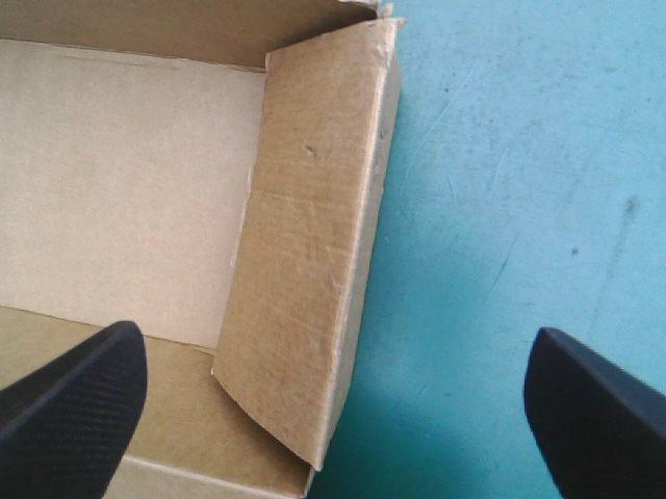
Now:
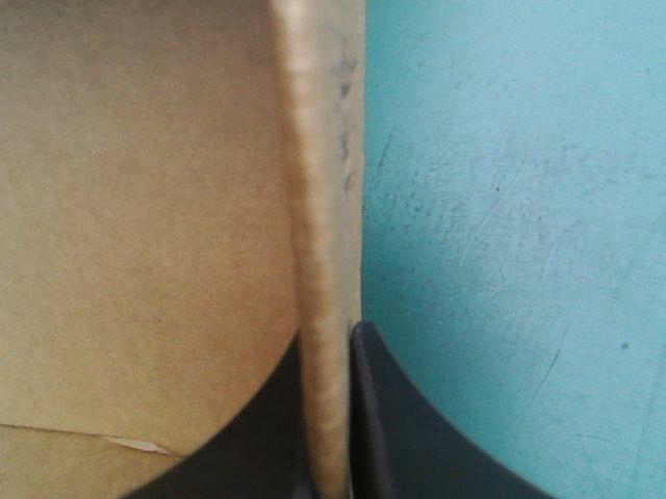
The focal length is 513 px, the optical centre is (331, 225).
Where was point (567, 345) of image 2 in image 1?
[516, 254]
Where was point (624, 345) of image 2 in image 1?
[575, 251]
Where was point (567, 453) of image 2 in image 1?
[513, 360]
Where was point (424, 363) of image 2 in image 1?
[370, 280]
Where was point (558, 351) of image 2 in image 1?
[506, 261]
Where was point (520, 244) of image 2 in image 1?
[470, 150]
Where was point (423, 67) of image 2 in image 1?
out of view
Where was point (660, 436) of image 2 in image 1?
[606, 339]
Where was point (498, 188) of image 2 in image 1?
[448, 89]
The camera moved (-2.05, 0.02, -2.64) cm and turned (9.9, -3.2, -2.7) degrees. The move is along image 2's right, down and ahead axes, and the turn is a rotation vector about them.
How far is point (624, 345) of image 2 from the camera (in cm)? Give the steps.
Match in image 1: (575, 251)
Lens distortion: small
Corrected for the turn = (575, 251) rotated by (-9.9, 3.2, 2.7) degrees = (615, 357)
Parallax in y = 357 - 345 = 12 px
Pixels from centre = 357 - 225 = 132 px
Depth = (focal length · move down - pixels from centre · move ahead) / parallax = (513 · 0.02 - 132 · (-2.64)) / 12 = (10.26 - (-348.48)) / 12 = 358.74 / 12 = 29.9 cm
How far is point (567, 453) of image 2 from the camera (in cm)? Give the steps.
Match in image 1: (513, 360)
Lens distortion: small
Corrected for the turn = (513, 360) rotated by (-9.9, 3.2, 2.7) degrees = (550, 475)
Parallax in y = 475 - 453 = 22 px
Pixels from centre = 475 - 225 = 250 px
Depth = (focal length · move down - pixels from centre · move ahead) / parallax = (513 · 0.02 - 250 · (-2.64)) / 22 = (10.26 - (-660)) / 22 = 670.26 / 22 = 30.5 cm
